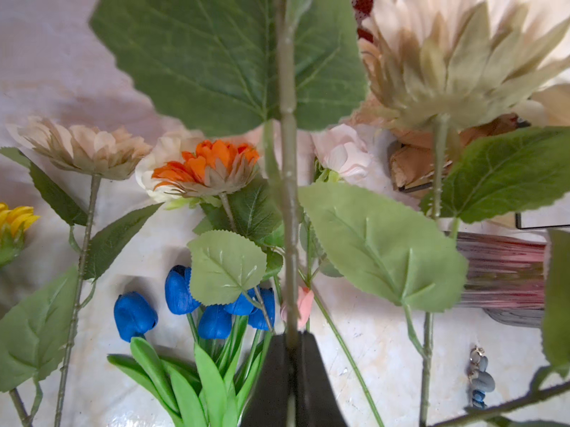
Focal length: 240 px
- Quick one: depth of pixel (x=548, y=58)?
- 8.5 cm
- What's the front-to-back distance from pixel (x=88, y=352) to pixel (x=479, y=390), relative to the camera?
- 12.7 cm
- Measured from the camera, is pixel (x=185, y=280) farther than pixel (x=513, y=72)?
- yes
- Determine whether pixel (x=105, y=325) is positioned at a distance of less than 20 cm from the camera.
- no
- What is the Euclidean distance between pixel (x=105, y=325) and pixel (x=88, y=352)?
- 2.5 cm
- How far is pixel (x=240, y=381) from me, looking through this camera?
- 26.6 cm
